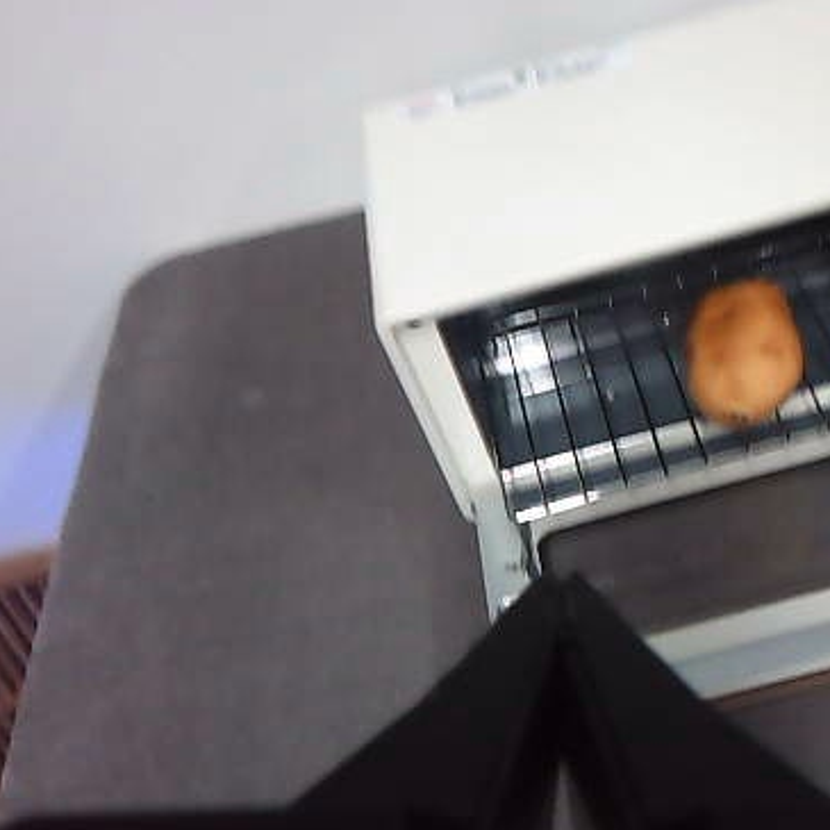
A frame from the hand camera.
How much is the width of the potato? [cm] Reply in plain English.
Best guess: 5.9cm.
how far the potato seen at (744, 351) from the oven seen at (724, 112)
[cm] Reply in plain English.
Approximately 13.1cm.
